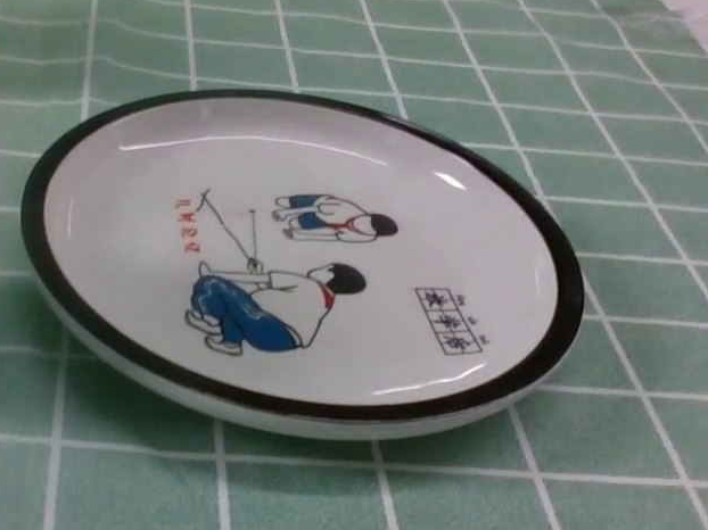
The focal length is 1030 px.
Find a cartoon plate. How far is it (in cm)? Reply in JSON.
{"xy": [295, 261], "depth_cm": 36.8}
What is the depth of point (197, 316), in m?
0.34
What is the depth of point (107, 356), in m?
0.30
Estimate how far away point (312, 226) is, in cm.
38.4
